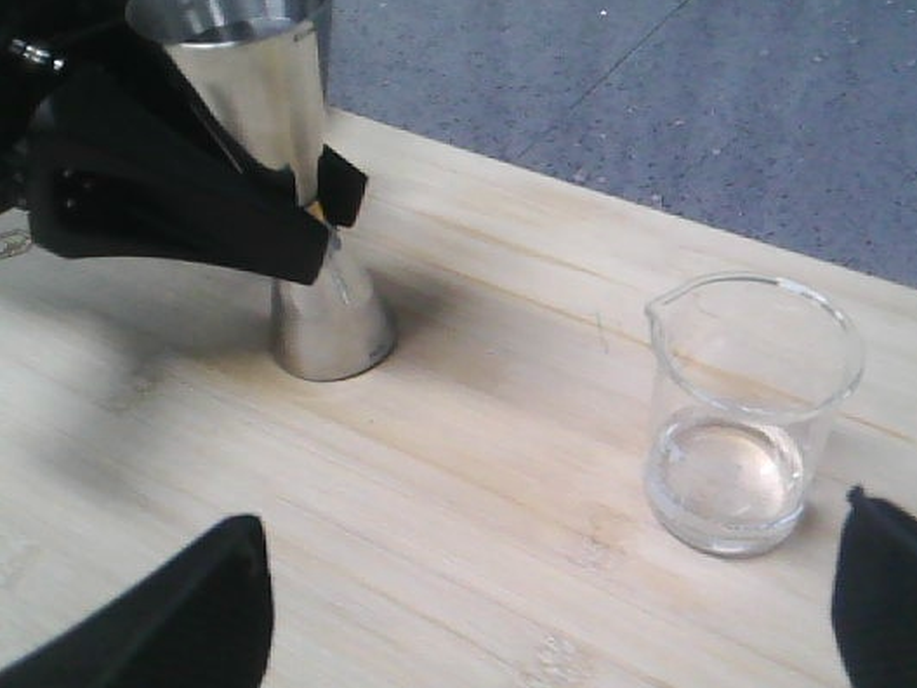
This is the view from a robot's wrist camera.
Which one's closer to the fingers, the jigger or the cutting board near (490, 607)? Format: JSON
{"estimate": "cutting board"}
